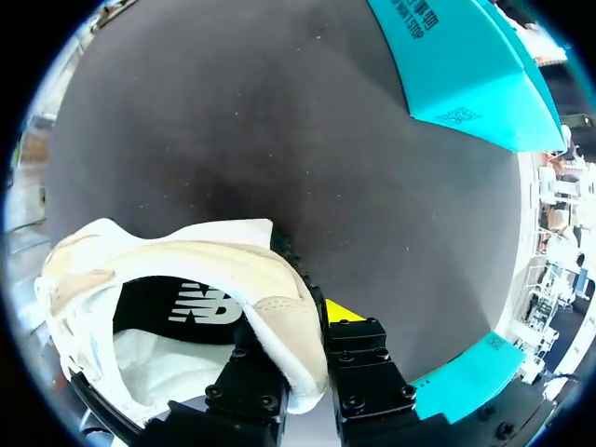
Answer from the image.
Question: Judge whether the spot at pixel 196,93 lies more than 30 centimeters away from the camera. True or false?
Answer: False

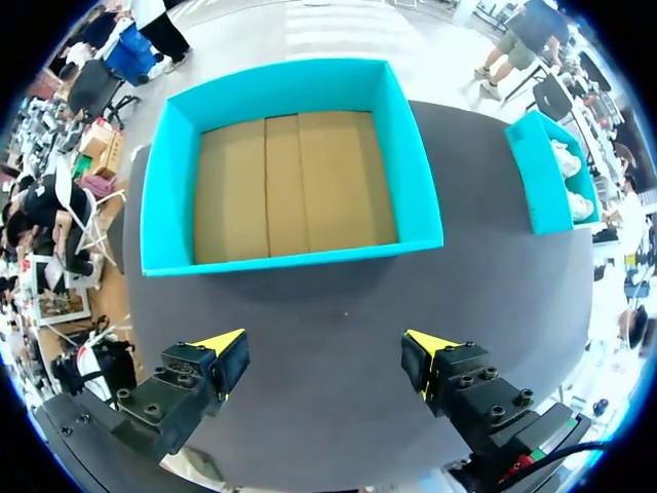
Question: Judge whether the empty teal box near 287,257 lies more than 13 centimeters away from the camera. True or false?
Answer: True

